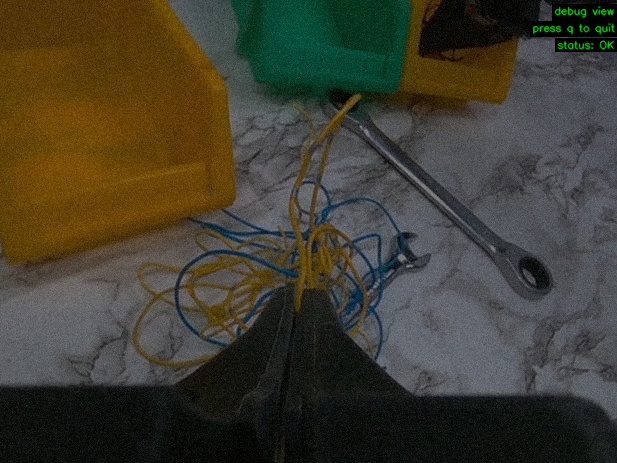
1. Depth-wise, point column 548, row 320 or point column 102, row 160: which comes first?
point column 102, row 160
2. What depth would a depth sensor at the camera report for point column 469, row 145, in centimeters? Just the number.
46.4
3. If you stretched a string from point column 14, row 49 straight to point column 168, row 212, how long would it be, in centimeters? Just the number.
16.7
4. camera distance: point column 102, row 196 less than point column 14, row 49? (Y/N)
Y.
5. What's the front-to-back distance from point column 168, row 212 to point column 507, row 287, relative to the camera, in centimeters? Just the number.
10.0
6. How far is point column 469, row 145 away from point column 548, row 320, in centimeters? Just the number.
17.2
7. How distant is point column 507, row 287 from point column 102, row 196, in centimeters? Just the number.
28.3
